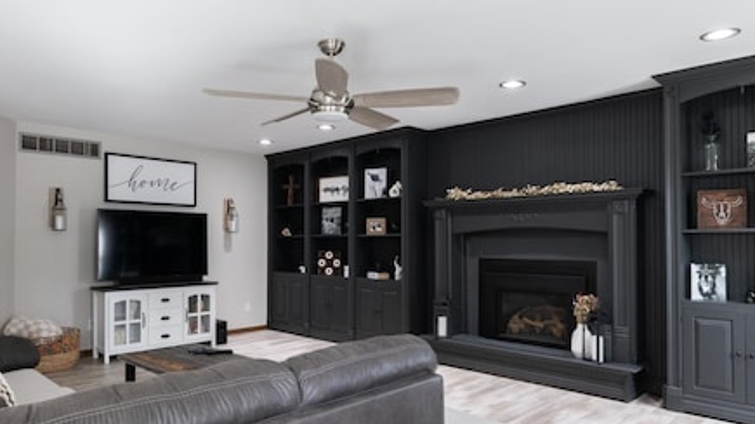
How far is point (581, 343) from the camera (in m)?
4.54
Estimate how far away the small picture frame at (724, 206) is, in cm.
392.2
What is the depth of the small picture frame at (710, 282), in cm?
399.6
